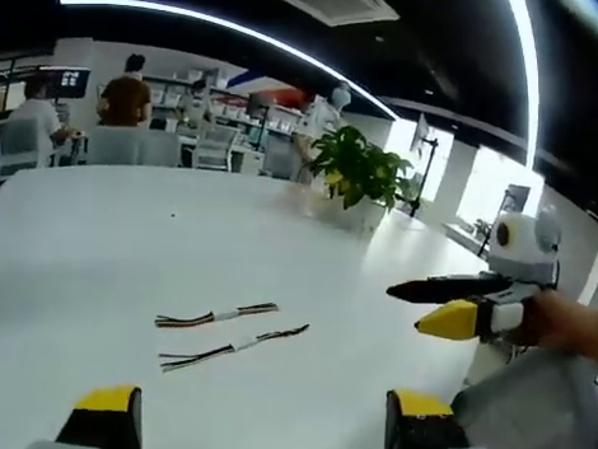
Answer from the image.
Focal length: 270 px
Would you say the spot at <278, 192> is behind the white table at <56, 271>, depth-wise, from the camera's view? yes
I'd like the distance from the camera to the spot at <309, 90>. 5864 millimeters
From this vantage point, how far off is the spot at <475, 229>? 3879 millimeters
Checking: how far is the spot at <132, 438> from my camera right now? 55 millimeters
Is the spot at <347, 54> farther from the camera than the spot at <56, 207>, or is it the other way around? the spot at <347, 54>
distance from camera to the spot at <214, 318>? 287 millimeters
